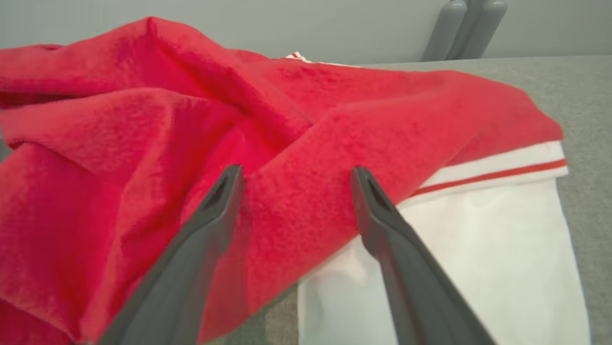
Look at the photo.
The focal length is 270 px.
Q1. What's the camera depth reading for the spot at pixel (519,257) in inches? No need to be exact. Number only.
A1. 5

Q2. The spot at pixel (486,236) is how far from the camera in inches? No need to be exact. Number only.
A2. 5

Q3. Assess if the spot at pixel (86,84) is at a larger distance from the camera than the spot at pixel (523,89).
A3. no

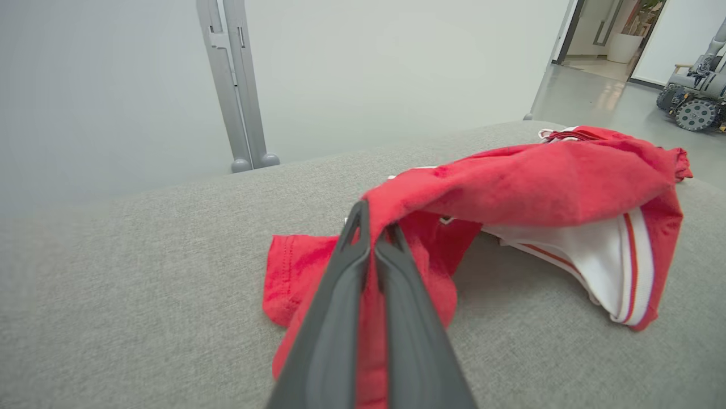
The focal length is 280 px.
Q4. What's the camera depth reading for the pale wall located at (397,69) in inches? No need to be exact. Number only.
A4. 27

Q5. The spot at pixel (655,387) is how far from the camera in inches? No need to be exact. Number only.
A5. 6

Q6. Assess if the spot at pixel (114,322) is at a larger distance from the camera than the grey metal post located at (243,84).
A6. no

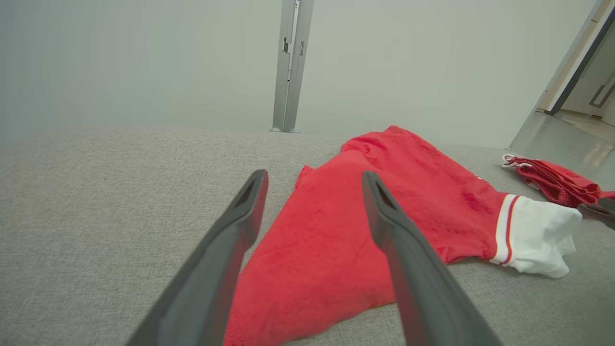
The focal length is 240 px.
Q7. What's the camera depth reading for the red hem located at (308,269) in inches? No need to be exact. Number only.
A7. 7

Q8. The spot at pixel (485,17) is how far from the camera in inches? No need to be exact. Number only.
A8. 27

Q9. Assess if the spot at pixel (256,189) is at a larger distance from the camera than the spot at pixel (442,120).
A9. no

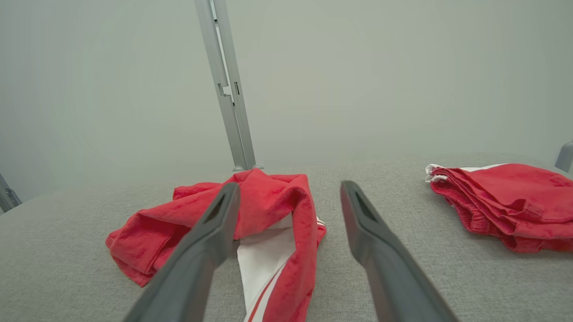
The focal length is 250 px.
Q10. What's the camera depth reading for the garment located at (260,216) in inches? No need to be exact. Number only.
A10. 8

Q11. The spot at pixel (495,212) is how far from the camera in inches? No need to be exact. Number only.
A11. 10

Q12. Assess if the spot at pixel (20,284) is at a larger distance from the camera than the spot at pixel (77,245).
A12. no

